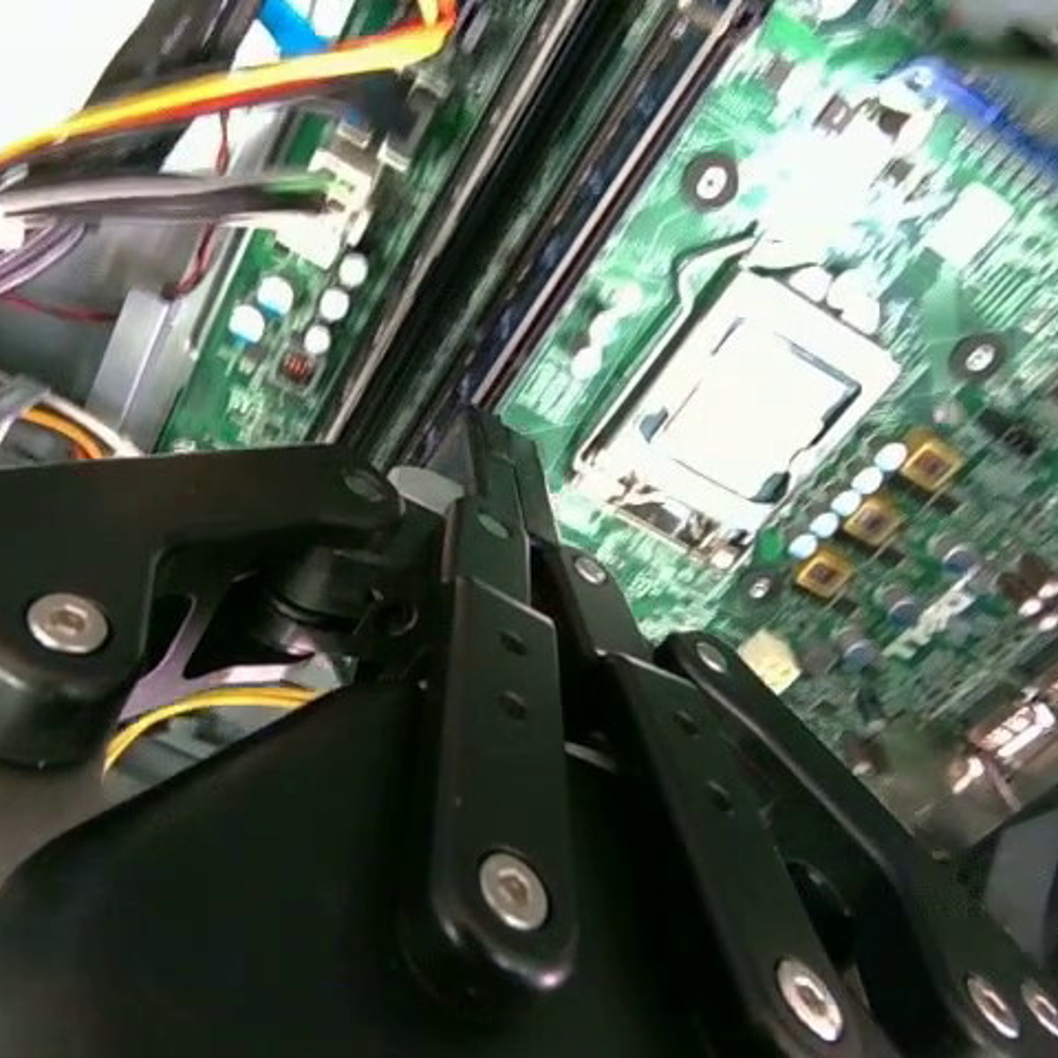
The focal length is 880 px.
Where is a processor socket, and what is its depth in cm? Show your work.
Position in the image: (761, 384)
Edges: (640, 522), (822, 309)
Apparent size = sqrt((822 - 640)^2 + (522 - 309)^2) = 280 px
True size: about 6.5 cm
Depth = focal length * true size / apparent size = 880 * 6.5 / 280 = 20.4 cm
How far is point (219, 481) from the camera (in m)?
0.103
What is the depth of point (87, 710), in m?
0.072
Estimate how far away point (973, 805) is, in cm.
22.7
